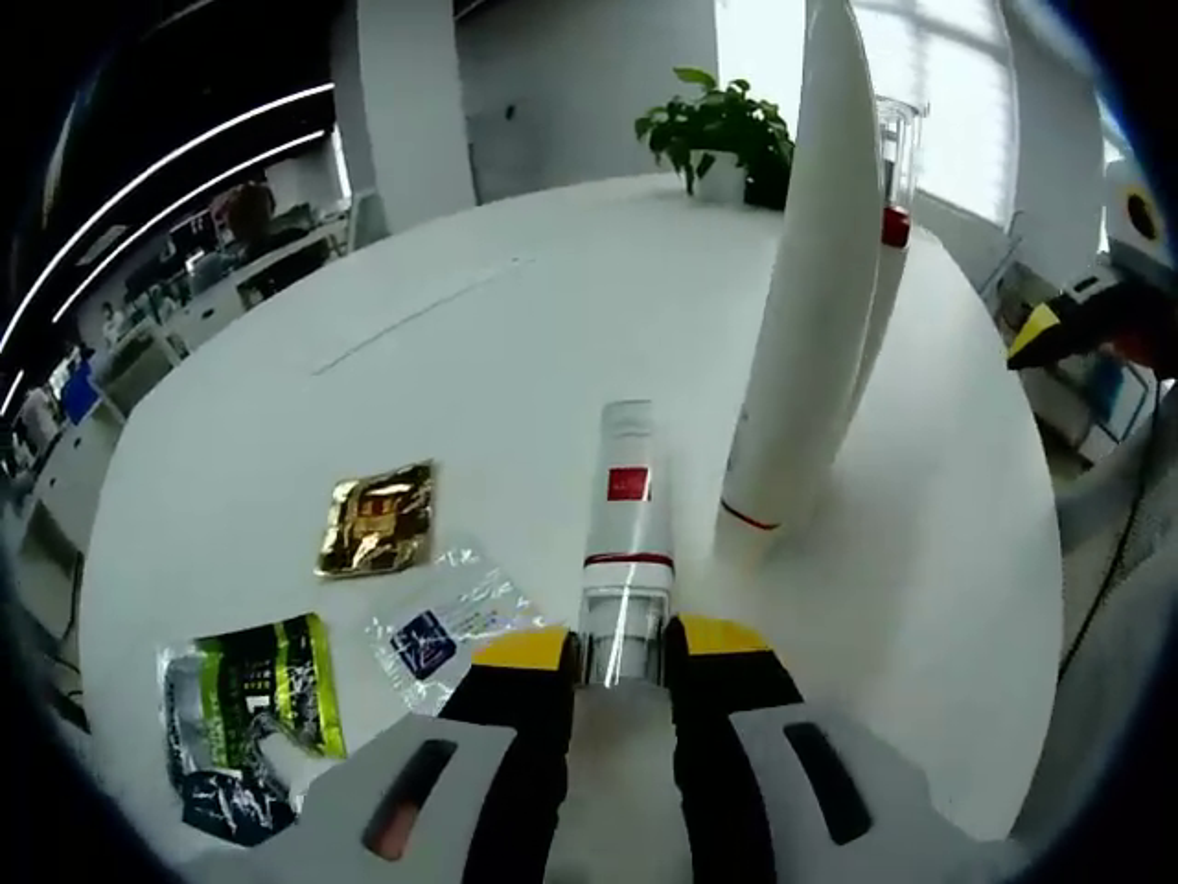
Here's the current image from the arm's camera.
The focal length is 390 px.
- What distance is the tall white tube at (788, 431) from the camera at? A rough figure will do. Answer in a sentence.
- It's about 92 mm away.
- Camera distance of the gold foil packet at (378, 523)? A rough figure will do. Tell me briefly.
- Roughly 165 mm from the viewpoint.
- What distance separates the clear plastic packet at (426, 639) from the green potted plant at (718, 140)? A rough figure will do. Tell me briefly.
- Estimated: 909 mm.
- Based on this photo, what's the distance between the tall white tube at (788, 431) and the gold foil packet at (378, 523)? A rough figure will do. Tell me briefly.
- About 177 mm, straight-line.
